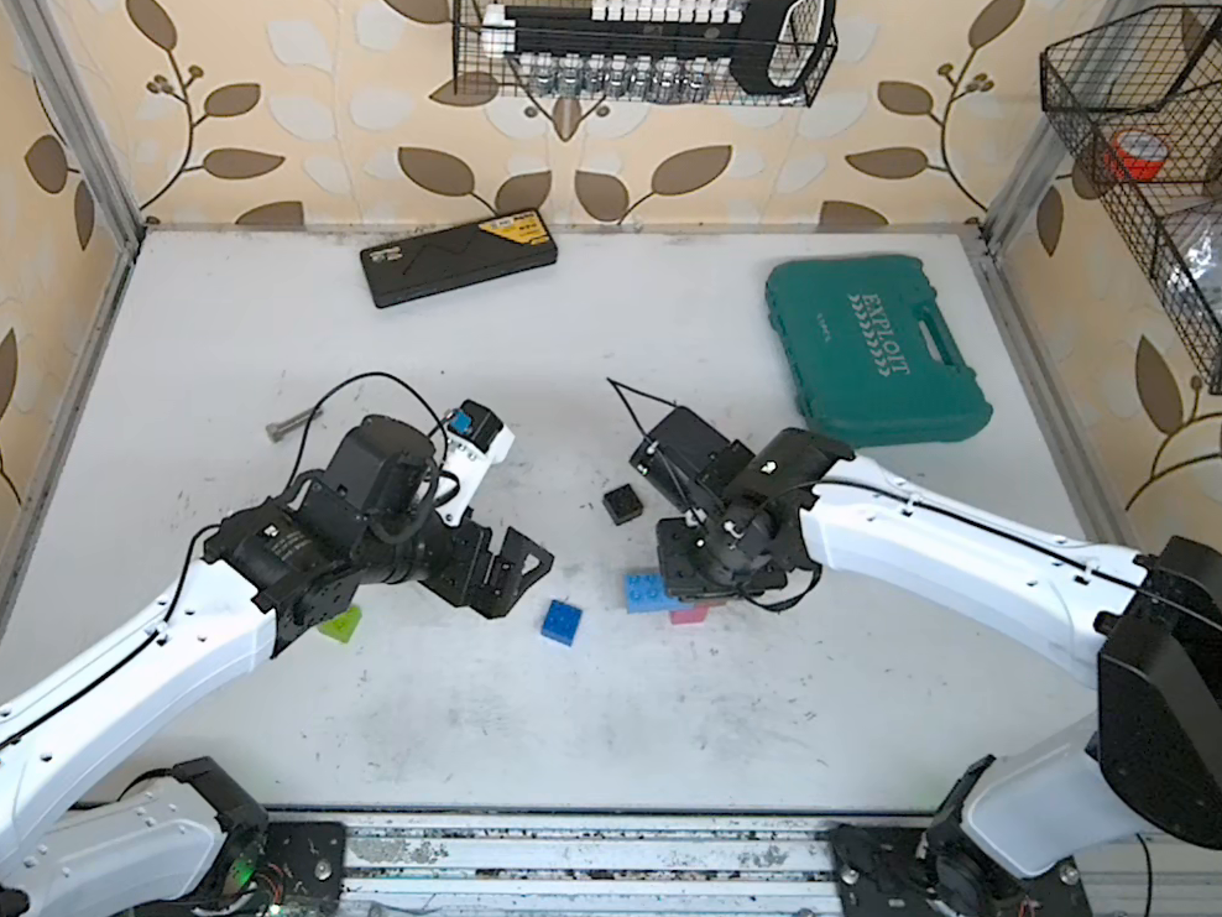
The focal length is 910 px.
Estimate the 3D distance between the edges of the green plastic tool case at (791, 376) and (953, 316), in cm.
22.2
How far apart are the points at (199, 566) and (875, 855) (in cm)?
61.0
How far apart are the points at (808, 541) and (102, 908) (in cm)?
48.9
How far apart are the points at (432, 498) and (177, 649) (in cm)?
25.6
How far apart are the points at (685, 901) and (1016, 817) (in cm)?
28.0
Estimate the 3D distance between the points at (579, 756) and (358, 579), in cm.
35.5
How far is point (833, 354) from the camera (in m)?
1.041
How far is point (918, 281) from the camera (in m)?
1.116
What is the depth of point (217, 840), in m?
0.631
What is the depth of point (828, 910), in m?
0.744
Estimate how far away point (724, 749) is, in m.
0.826
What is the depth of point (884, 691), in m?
0.855
